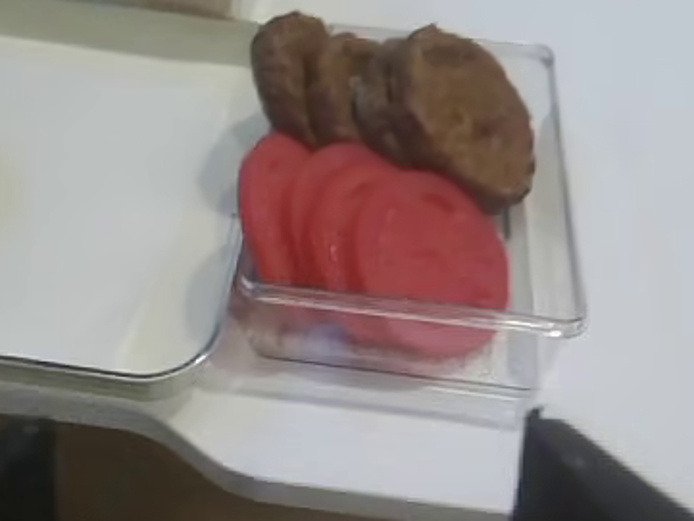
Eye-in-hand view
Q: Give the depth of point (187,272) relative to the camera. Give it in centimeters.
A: About 42.6 centimeters from the camera.
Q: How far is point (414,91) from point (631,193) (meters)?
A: They're about 0.140 meters apart.
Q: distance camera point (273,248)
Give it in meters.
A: That's 0.373 meters.
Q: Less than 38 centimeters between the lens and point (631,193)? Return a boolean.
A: False
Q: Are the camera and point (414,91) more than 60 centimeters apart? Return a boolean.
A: False
